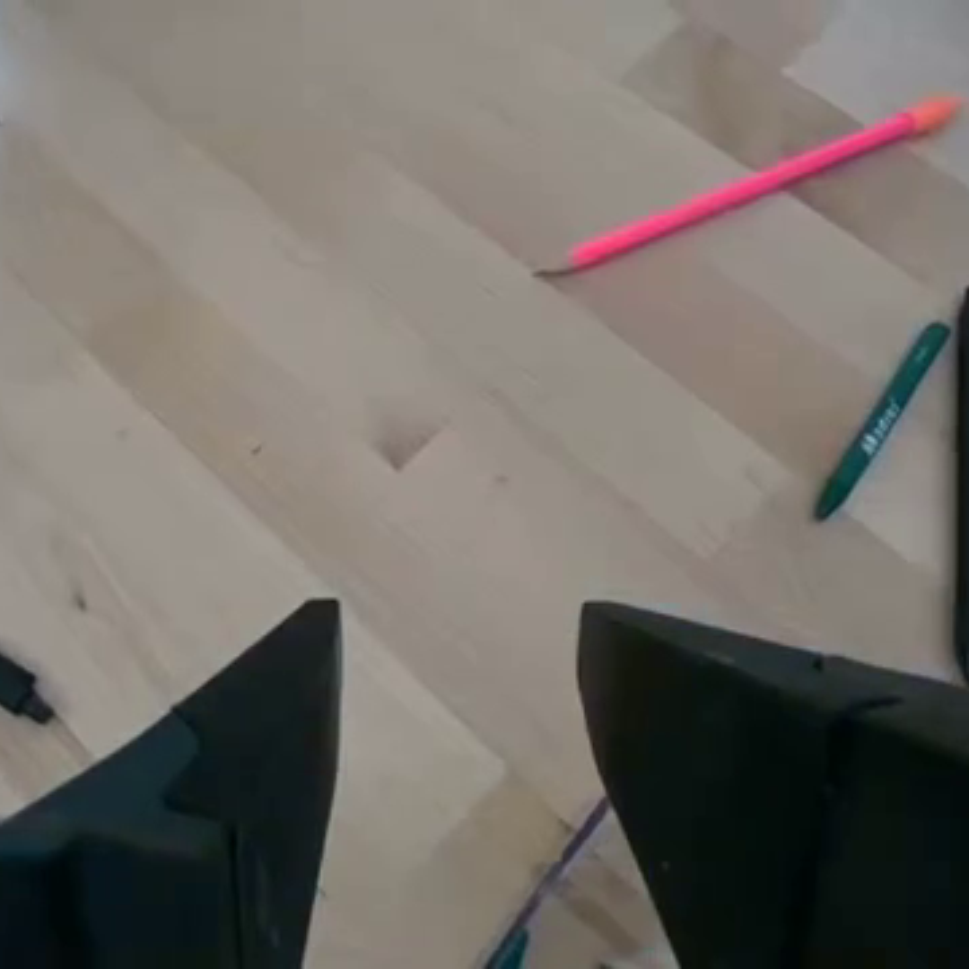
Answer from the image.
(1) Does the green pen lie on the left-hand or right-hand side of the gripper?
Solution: Right.
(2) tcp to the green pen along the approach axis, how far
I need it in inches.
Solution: 8.3 inches.
